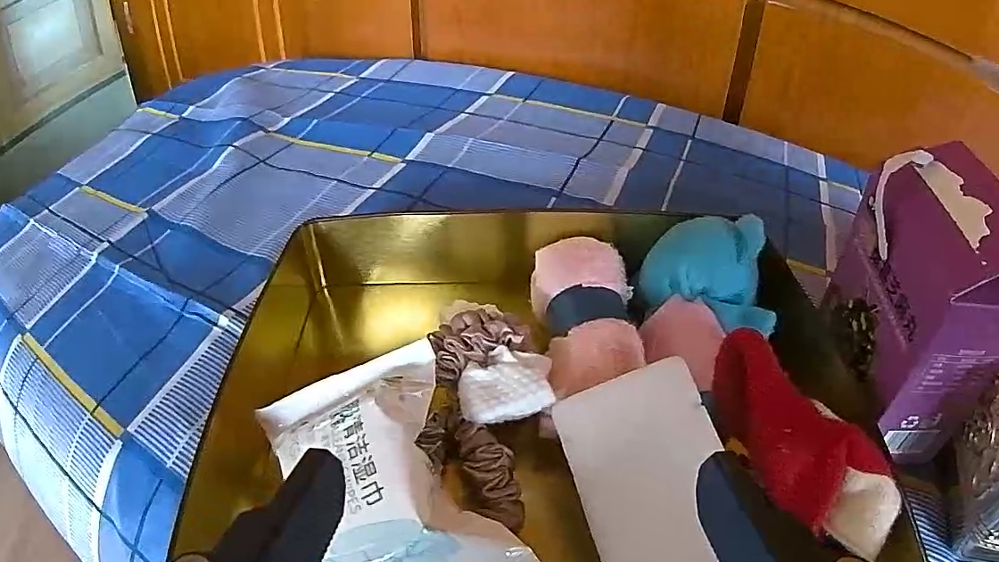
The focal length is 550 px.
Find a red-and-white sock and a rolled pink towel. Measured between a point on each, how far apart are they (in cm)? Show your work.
Red-and-white sock: pixel (792, 433), depth ~ 18.8 cm
Rolled pink towel: pixel (582, 309), depth ~ 26.8 cm
Difference in the image plane ~ 8.7 cm
Depth difference = 26.8 - 18.8 = 8.0 cm
Straight-line distance = sqrt(difference in the image plane**2 + depth difference**2) = sqrt(8.7**2 + 8.0**2) = 11.8 cm
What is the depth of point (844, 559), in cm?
7.1
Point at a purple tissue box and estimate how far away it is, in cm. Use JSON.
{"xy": [944, 291], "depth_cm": 16.6}
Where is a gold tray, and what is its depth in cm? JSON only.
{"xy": [364, 255], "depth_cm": 31.4}
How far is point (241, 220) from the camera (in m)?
0.378
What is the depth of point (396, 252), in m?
0.315
